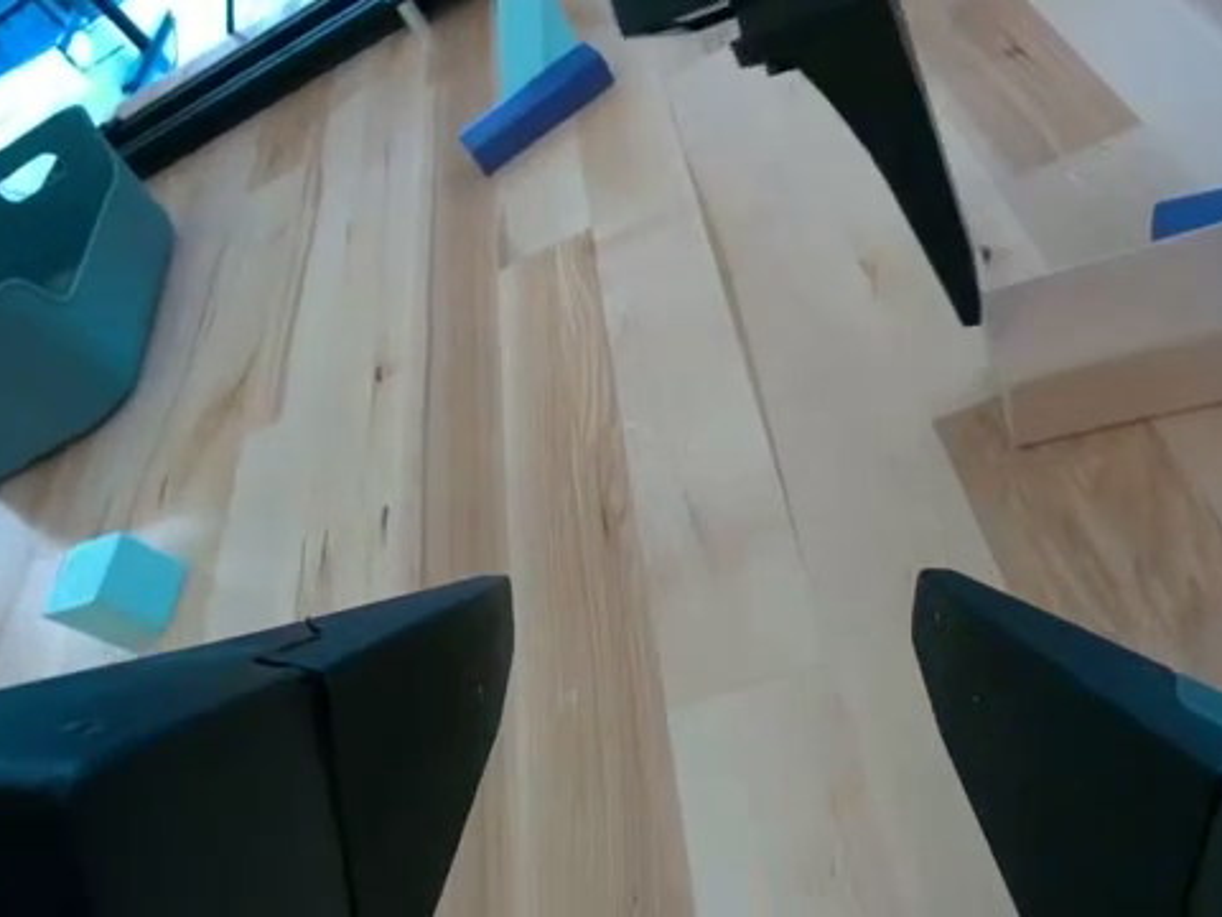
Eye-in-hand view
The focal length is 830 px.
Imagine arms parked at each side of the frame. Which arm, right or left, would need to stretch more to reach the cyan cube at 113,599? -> right
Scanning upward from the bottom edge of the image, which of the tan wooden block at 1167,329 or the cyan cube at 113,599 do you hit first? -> the cyan cube
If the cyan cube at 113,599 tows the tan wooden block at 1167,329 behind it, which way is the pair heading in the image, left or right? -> left
